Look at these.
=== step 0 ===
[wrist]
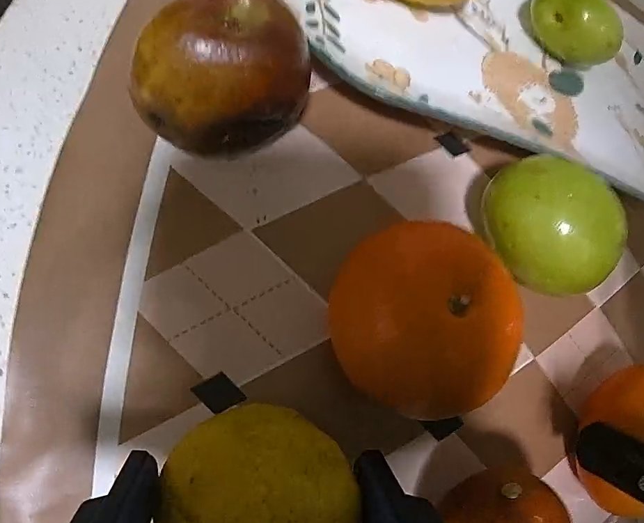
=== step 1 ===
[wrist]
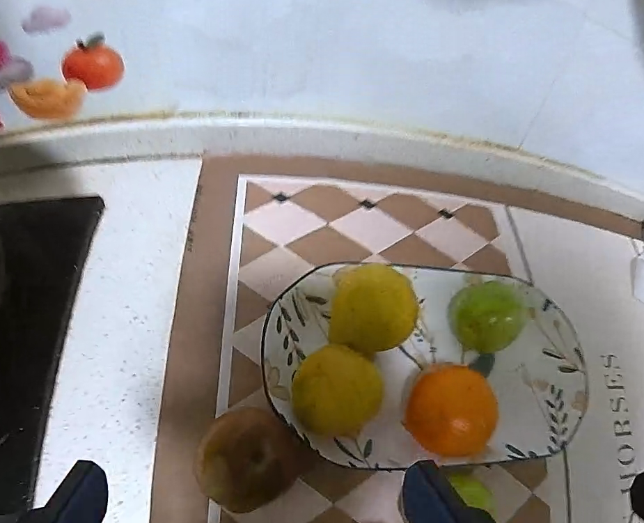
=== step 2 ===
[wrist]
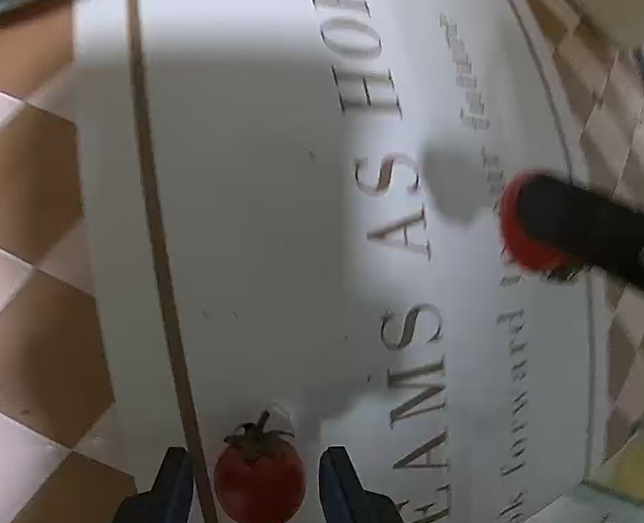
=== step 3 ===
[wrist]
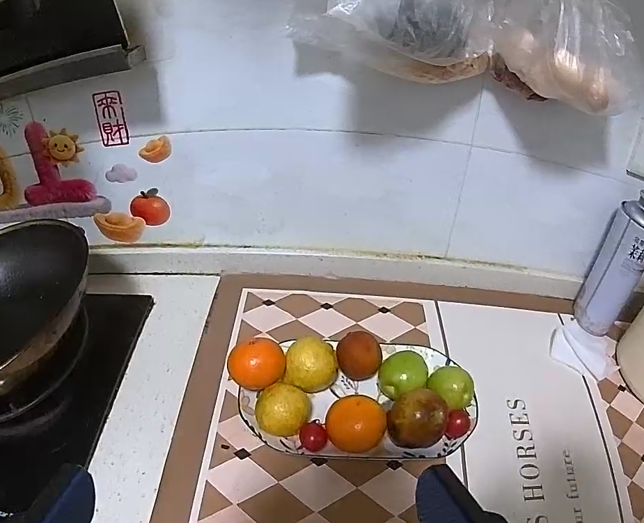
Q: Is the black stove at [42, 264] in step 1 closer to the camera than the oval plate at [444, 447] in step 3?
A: yes
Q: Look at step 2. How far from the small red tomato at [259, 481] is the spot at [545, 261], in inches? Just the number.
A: 4.1
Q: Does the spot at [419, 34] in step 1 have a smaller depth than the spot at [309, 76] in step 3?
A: yes
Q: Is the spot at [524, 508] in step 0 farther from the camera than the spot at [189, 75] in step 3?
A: no
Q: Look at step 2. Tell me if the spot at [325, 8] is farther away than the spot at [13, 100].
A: yes
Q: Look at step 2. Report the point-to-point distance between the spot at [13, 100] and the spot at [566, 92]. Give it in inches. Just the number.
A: 11.9
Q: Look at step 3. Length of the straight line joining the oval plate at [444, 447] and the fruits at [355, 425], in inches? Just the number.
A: 4.3
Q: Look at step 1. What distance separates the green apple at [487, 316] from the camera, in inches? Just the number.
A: 11.6
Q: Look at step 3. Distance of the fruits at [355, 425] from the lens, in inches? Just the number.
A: 15.4
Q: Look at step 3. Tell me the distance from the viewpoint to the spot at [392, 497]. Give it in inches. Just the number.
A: 15.0
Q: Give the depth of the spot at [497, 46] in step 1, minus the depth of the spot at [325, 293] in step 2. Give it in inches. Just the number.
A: 7.3
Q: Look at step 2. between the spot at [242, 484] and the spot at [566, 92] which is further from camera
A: spot at [566, 92]
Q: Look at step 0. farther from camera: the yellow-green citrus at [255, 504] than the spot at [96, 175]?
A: no
